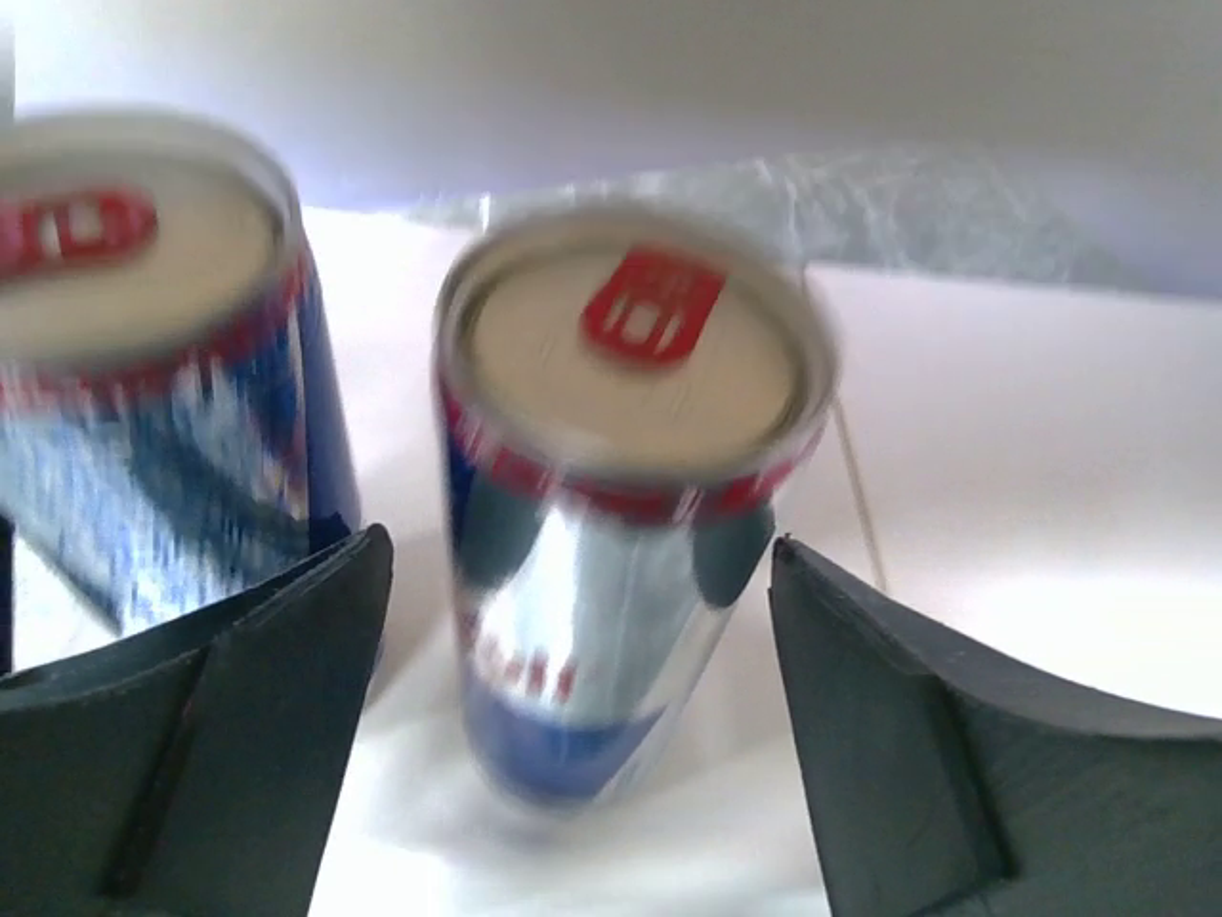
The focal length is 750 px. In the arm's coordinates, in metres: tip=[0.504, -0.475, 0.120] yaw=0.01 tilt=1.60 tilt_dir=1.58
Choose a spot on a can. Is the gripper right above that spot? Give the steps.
Can: at (634, 373)
Going straight down, the gripper lands at: (578, 552)
Error right in the image ≈ 0.000 m
Error up in the image ≈ -0.017 m, ignoring height (the point only appears above the landing spot because of the viewpoint)
Image right, in the arm's axes = (cos(yaw), sin(yaw)) = (cos(0.01), sin(0.01)) = (1.000, 0.010)
Image up, in the arm's axes = (-sin(yaw), cos(yaw)) = (-0.010, 1.000)
Move = error right × image right + error up × image up = 0.000 × (1.000, 0.010) + (-0.017) × (-0.010, 1.000) = (0.000, -0.017) m
Target = tip + move = (0.504, -0.475) + (0.000, -0.017) = (0.504, -0.492) m
Distance to move = √(0.000² + (-0.017)²) = 0.017 m
Lined up (within 0.02 m)? 0.017 < 0.02, so yes
